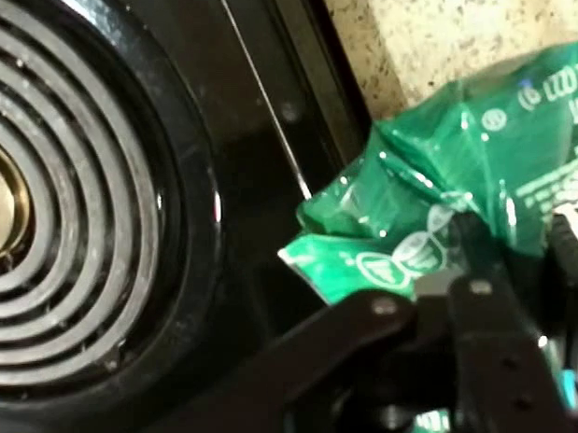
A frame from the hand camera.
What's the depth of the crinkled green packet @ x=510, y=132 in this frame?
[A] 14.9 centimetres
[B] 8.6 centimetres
A
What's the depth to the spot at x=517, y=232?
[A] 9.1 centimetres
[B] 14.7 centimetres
B
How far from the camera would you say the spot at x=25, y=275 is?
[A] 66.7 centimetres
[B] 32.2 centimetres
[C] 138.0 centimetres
B
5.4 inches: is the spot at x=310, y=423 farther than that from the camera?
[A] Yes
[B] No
B
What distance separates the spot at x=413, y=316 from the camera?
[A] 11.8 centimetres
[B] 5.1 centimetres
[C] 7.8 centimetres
A
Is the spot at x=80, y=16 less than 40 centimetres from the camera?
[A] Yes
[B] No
A
